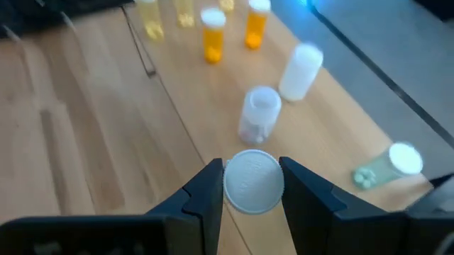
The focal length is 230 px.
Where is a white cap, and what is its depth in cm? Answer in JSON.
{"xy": [252, 173], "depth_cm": 9.8}
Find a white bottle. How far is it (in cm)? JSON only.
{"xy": [306, 60], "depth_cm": 22.7}
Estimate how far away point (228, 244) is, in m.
0.332
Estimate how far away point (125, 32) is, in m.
0.516
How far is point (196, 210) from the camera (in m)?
0.060
